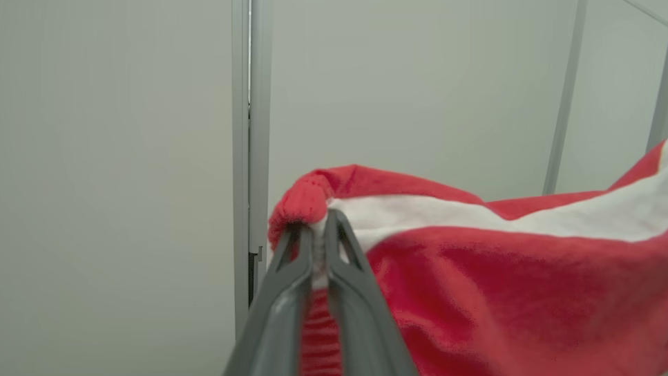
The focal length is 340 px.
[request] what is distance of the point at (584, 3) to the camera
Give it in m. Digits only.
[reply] 1.058
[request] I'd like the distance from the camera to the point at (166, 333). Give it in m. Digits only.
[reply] 0.620
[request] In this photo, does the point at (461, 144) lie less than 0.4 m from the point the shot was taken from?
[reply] no
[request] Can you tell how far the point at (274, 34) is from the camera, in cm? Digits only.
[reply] 62.0
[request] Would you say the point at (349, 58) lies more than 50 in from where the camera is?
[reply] no
